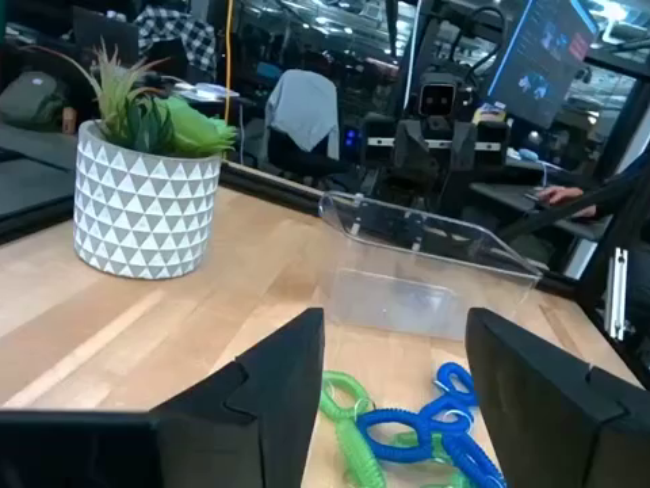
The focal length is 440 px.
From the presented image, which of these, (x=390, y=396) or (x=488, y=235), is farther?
(x=488, y=235)

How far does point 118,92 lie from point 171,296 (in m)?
0.191

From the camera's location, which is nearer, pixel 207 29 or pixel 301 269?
pixel 301 269

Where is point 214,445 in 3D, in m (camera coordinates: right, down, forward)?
(-0.011, 0.020, 0.044)

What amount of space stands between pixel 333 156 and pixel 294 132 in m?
0.313

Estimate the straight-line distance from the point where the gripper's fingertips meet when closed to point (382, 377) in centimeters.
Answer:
30.6

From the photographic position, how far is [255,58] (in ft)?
11.583

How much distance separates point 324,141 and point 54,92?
6.537ft

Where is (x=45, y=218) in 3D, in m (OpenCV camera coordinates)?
(-0.298, -0.027, 0.482)

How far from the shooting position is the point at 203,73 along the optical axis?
100.43 inches

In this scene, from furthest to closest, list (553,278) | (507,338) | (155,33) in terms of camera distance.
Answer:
(155,33), (553,278), (507,338)

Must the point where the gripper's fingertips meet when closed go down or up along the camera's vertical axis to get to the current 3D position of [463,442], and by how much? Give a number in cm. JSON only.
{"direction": "down", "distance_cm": 12.0}

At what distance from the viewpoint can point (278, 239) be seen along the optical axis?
2.086 feet

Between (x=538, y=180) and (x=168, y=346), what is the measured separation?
155.5 cm

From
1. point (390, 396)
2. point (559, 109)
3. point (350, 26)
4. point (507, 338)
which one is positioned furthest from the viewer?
point (350, 26)

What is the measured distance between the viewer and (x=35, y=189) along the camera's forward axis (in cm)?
257.2

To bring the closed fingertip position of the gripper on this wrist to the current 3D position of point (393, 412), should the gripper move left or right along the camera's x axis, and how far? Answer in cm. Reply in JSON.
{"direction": "right", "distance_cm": 3.5}

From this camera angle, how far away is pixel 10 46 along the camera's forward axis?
82.38 inches

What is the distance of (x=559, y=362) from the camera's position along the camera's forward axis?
0.235 feet

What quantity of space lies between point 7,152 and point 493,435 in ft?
11.435

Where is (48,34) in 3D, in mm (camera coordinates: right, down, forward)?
(-1627, -1232, 2660)

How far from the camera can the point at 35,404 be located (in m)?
0.277

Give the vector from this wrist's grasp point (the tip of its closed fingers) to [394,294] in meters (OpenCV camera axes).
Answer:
(0.057, 0.033, 0.344)

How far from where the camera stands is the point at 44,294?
380mm

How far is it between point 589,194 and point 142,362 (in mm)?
691

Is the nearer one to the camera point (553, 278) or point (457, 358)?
point (457, 358)

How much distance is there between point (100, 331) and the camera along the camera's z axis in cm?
35.5
